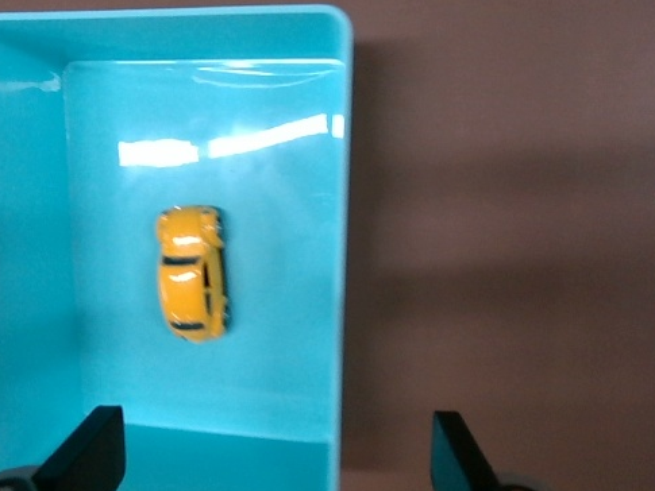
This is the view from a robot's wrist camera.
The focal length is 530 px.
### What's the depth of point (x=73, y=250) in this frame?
about 411 millimeters

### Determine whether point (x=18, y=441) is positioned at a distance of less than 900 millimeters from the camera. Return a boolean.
true

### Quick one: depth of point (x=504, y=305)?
about 384 millimeters

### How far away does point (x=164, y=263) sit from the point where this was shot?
about 375 millimeters

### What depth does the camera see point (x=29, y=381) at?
about 371 millimeters

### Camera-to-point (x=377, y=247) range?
about 388 millimeters

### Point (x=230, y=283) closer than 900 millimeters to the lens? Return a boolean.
true

